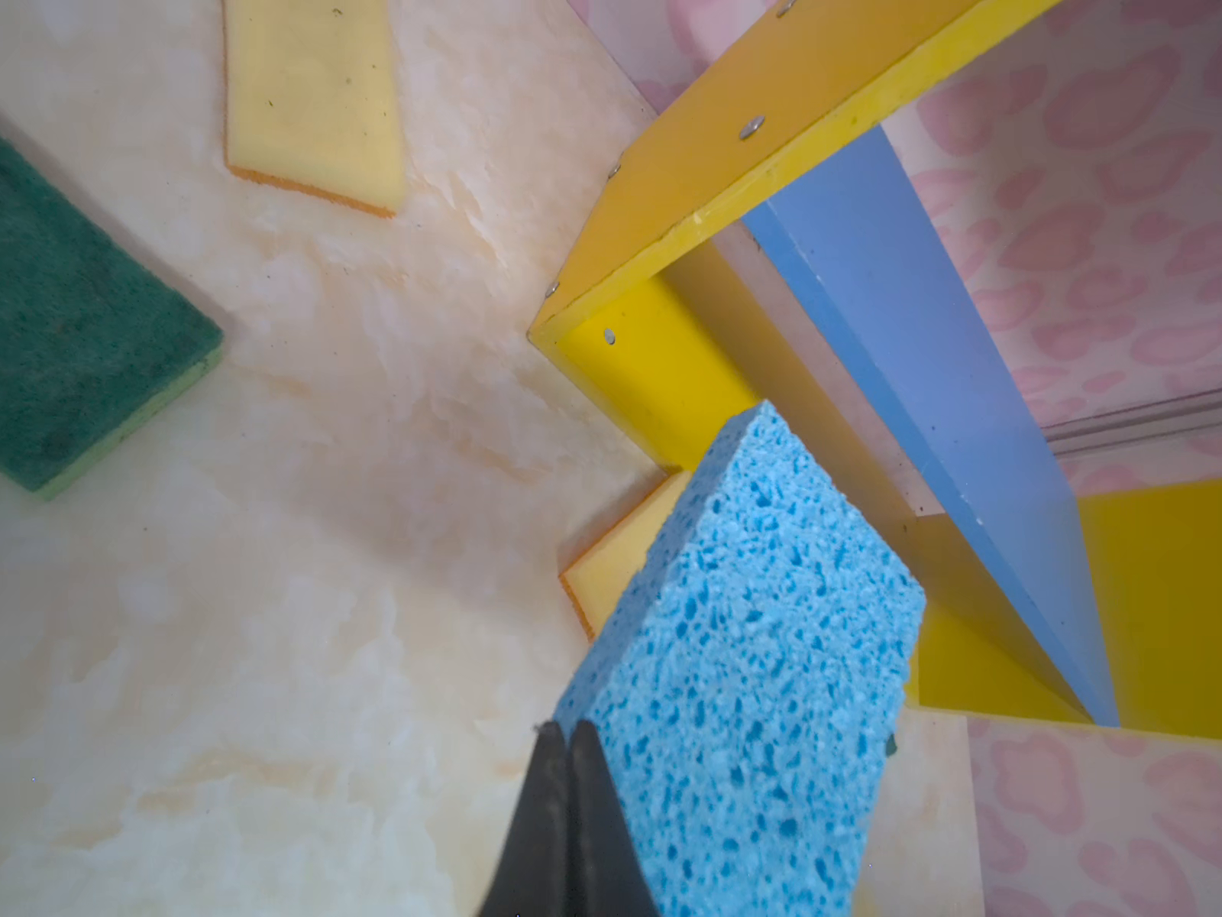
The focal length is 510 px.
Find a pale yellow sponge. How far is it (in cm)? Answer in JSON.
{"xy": [315, 131], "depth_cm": 21.8}
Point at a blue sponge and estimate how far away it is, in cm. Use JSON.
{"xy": [737, 685], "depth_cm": 11.4}
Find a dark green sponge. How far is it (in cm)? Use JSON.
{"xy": [14, 329], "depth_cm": 14.7}
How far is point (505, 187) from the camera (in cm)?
30.9
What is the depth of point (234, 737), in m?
0.17
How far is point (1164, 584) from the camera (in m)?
0.41
